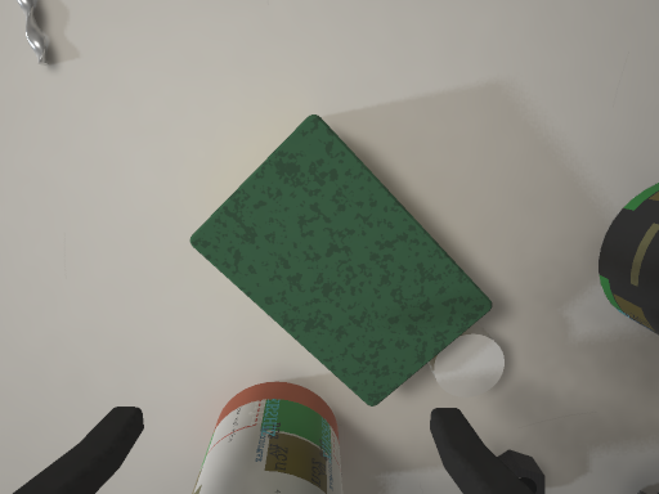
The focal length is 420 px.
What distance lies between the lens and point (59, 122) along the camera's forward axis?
0.182 meters

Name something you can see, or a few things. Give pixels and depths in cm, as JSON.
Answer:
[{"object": "sponge", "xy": [340, 264], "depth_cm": 16.4}, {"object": "nut", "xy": [525, 468], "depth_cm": 22.1}, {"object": "cap", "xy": [469, 364], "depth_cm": 19.8}]

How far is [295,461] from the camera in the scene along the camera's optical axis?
6.62 inches

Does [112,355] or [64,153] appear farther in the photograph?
[112,355]

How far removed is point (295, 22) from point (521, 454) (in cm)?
24.8

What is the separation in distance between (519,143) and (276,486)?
0.575 ft

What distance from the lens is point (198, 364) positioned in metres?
0.214

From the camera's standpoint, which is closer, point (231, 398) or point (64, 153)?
point (64, 153)

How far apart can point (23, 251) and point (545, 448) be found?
288mm

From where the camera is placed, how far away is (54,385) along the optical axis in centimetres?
21.5

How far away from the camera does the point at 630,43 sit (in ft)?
0.592

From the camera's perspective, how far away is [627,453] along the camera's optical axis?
9.30 inches

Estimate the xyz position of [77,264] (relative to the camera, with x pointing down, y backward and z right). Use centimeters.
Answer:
(0.8, -19.9, -11.9)

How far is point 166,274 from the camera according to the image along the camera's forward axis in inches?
7.93

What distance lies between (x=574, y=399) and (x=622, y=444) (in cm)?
4.3

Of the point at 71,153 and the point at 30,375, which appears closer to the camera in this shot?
the point at 71,153

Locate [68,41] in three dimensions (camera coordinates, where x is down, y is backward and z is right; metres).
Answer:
(-0.085, -0.174, -0.108)

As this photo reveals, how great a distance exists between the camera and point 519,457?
229 millimetres
